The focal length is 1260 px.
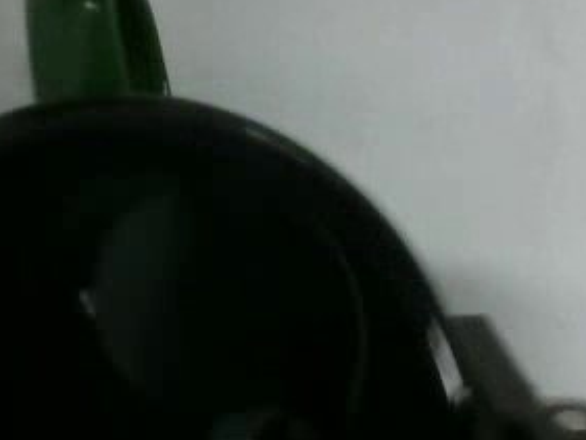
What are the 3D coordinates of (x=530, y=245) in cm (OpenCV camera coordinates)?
(4.5, 0.5, 24.8)

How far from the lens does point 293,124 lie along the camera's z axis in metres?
0.24

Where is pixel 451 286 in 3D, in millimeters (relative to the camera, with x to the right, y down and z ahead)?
(31, 13, 250)

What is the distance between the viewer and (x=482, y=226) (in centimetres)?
24.7

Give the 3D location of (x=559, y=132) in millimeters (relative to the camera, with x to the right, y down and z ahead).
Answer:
(50, -16, 245)

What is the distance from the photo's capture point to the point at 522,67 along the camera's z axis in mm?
243

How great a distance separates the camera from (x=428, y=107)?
244mm

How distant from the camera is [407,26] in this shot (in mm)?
242

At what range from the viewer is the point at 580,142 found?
9.66 inches

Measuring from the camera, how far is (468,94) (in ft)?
0.80

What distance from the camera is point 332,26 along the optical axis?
241mm

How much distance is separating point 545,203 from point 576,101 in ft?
0.07

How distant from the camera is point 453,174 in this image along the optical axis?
9.67 inches
